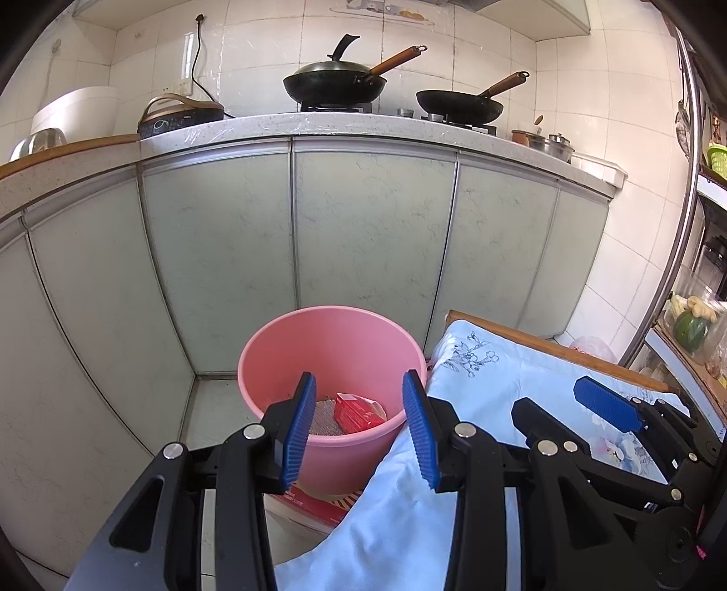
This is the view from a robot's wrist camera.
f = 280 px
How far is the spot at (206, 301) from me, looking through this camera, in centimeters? 67.2 cm
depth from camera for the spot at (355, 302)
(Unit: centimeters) 76.8 cm
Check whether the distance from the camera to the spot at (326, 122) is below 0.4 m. No
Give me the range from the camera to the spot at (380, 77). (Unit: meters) 0.602 m
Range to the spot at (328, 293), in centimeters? 73.8 cm
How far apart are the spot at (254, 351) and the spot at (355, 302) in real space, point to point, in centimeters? 45.4 cm
